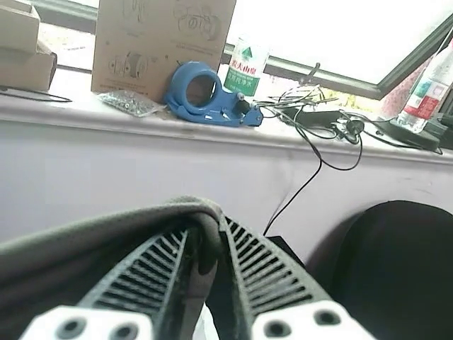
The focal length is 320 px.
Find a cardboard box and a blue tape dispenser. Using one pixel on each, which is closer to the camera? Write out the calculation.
Cardboard box: at (145, 37), depth ≈ 43.3 cm
Blue tape dispenser: at (227, 109), depth ≈ 51.3 cm
Depths: 43.3 < 51.3
Answer: cardboard box
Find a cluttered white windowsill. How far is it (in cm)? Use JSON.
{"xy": [83, 113], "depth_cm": 40.4}
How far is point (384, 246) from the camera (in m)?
0.705
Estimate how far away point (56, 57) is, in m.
0.386
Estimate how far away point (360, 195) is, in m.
0.739
